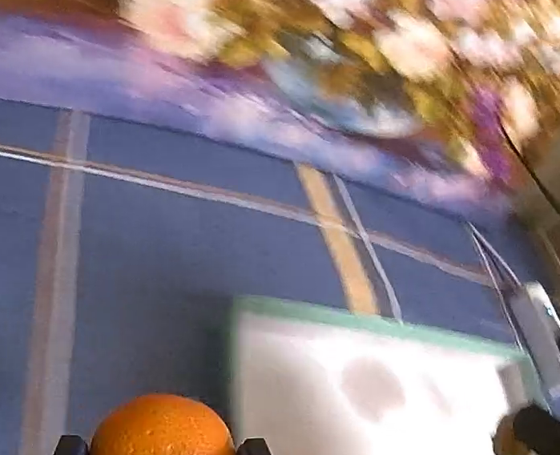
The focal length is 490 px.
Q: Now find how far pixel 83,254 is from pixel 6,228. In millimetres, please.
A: Around 49 millimetres.
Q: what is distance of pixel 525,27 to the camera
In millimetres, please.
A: Around 420 millimetres.
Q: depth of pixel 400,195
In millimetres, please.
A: Around 502 millimetres.
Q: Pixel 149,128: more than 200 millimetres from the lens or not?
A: Yes.
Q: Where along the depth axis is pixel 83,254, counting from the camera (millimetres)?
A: Around 264 millimetres.
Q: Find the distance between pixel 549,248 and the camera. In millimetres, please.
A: Around 690 millimetres.
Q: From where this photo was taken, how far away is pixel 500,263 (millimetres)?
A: Around 549 millimetres.
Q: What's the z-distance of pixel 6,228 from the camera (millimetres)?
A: Around 249 millimetres.
